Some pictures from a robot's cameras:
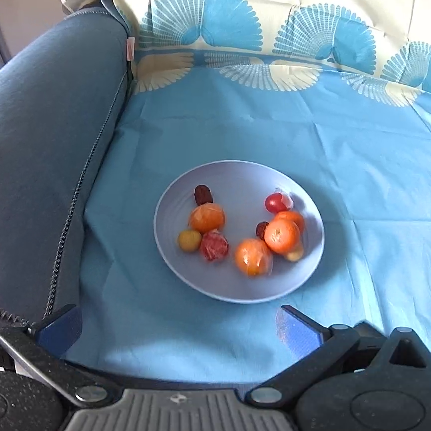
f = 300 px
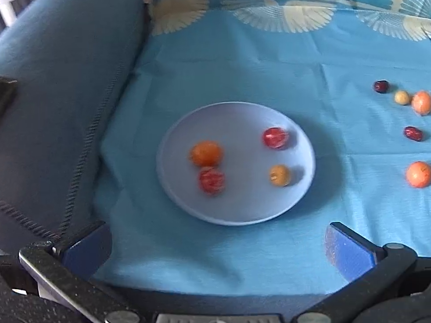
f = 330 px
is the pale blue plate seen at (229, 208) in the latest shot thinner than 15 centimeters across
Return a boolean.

false

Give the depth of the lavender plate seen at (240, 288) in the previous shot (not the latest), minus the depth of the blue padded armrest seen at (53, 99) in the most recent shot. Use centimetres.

-5.0 centimeters

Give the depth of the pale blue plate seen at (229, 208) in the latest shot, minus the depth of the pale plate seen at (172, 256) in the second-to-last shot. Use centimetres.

6.7 centimeters

